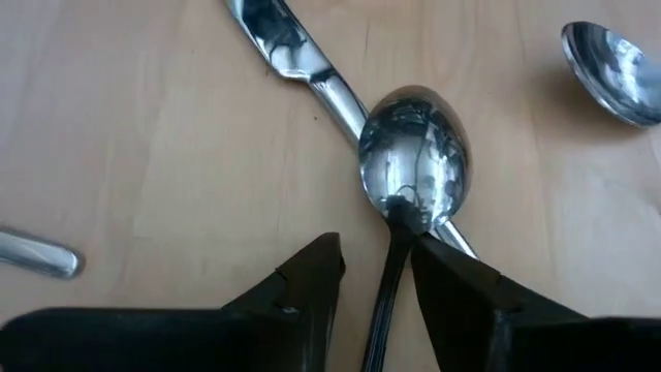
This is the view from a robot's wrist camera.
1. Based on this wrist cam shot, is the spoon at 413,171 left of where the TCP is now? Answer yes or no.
No.
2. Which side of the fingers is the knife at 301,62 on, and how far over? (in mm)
That's 21 mm left.
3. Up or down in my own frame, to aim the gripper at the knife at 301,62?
Go up.
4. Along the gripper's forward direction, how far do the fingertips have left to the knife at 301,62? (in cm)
2.1 cm from the fingertips.
